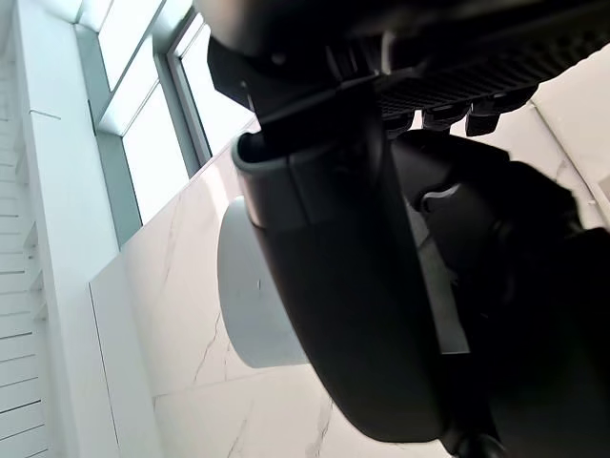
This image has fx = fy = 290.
- Answer this for the image: point 235,325 closer to the camera than point 269,250? (yes/no)
- No
- Looking at this photo, what's the depth of point 399,408? Tell me briefly.
- The distance from the camera to point 399,408 is 74 mm.
- Distance of point 591,416 from the lens? Answer in a sentence.
- The distance from the camera to point 591,416 comes out to 66 mm.
- How much is the distance from point 337,381 to point 591,416? Answer in a sentence.
- The segment joining point 337,381 and point 591,416 has a length of 60 mm.
- Looking at this photo, what's the depth of point 582,232? Tell me briefly.
- The depth at point 582,232 is 69 mm.
- If you stretched a string from point 399,408 straight to point 572,388, how long would it be? Tell me briefly.
- The Euclidean distance from point 399,408 to point 572,388 measures 41 mm.
